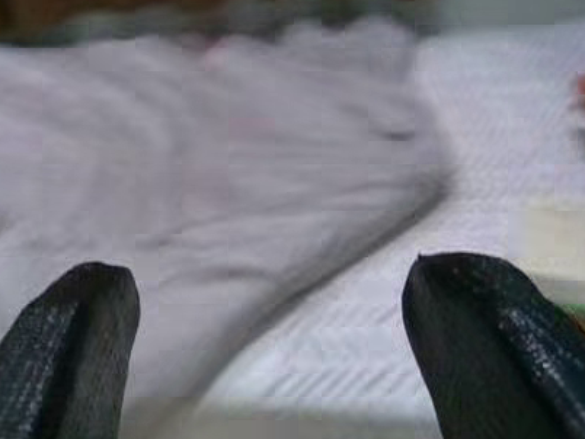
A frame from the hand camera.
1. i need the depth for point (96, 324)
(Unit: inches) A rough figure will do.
3 inches
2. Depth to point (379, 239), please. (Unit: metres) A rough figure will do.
0.67 metres
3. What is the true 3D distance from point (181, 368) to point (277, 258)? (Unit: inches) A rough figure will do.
6 inches
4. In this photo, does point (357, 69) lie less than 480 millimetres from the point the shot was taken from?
No
